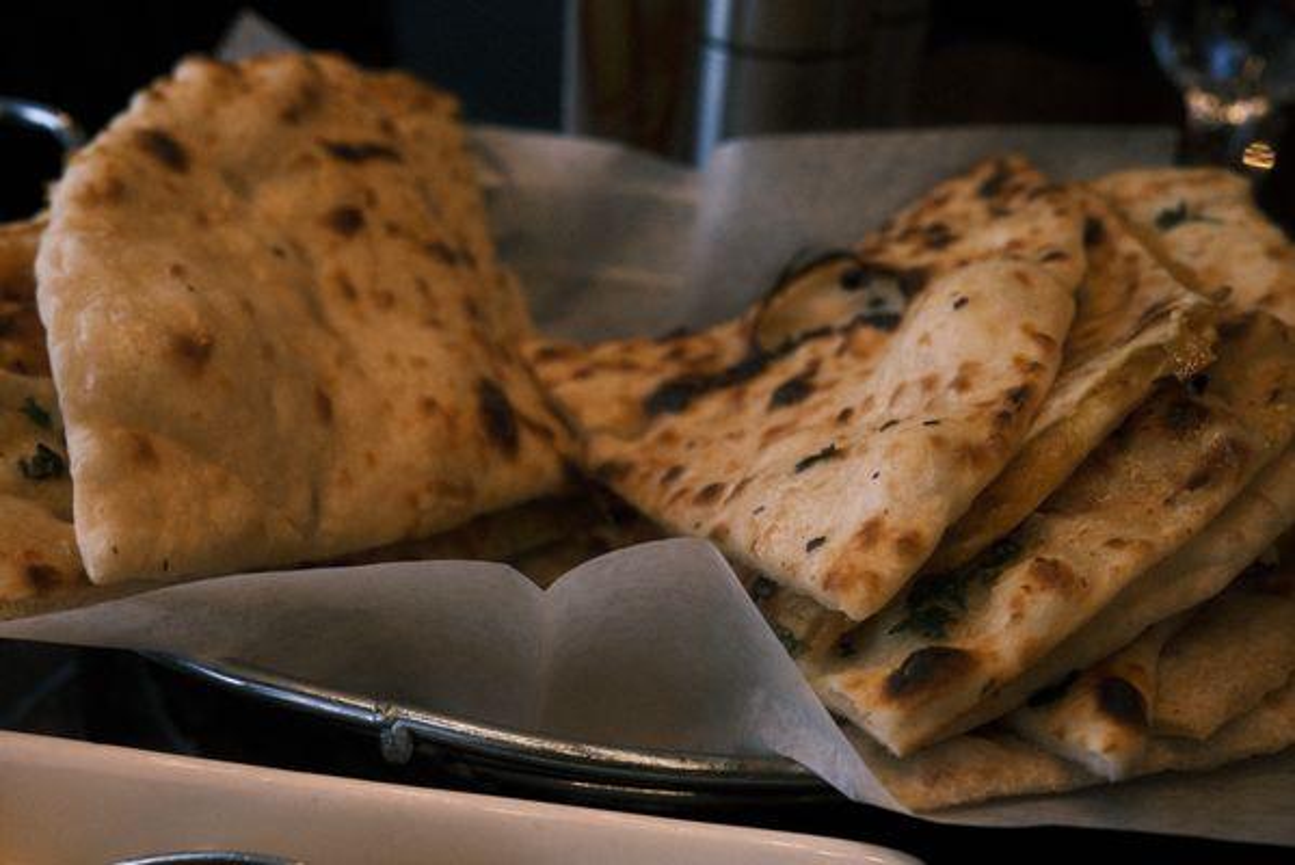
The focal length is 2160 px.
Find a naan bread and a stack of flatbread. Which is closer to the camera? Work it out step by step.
Naan bread: pixel (844, 394), depth ≈ 59.2 cm
Stack of flatbread: pixel (999, 476), depth ≈ 52.0 cm
Depths: 52.0 < 59.2
Closer: stack of flatbread
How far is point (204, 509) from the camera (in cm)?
52.2
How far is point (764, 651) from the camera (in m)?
0.51
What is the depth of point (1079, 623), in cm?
48.4
